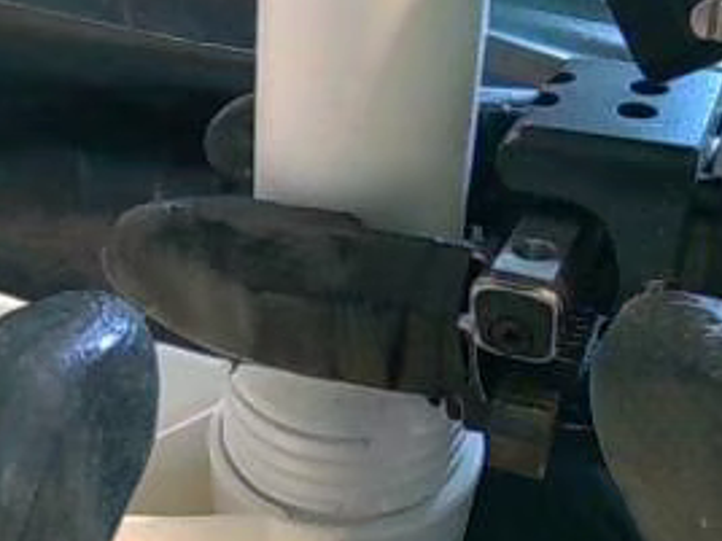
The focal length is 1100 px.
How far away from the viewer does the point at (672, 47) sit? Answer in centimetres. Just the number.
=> 15.3
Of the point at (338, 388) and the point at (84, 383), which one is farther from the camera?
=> point at (338, 388)
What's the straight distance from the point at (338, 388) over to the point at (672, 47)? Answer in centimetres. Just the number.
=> 7.4
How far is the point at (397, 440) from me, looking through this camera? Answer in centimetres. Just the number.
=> 18.8
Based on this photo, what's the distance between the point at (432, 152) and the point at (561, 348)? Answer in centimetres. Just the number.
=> 3.6
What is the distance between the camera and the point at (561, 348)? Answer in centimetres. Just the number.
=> 15.3
